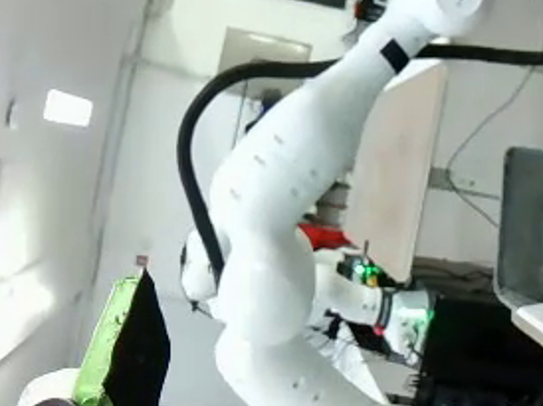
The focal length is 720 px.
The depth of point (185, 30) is 581.5 centimeters.
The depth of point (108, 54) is 503.2 centimeters.
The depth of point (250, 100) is 583.3 centimeters.
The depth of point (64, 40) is 411.3 centimeters.
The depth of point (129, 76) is 574.9 centimeters.
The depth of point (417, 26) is 74.5 centimeters.
